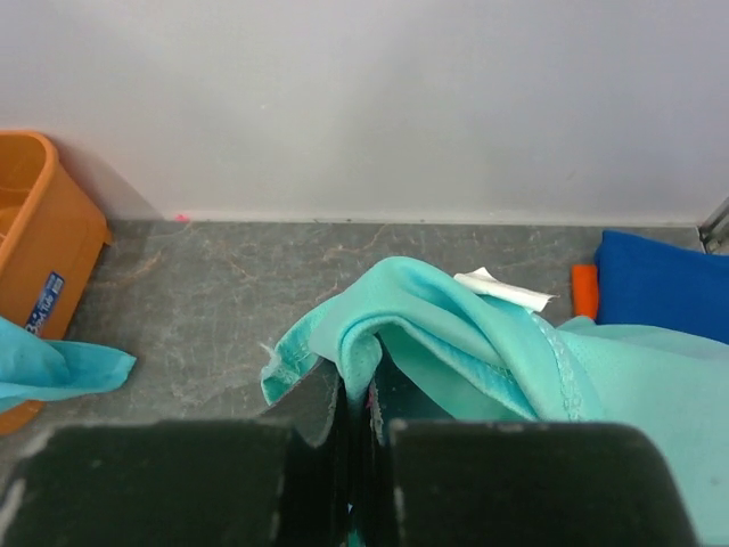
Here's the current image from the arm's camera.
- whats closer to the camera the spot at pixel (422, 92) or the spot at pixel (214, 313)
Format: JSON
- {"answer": "spot at pixel (422, 92)"}
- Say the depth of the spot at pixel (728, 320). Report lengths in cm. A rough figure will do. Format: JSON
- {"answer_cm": 48}
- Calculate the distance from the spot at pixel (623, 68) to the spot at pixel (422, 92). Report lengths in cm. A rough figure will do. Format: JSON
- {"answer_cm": 20}
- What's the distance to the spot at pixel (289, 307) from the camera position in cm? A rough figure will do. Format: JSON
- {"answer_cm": 60}
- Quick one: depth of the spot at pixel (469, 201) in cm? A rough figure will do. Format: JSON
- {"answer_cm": 62}
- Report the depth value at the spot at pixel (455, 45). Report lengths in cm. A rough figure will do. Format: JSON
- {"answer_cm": 42}
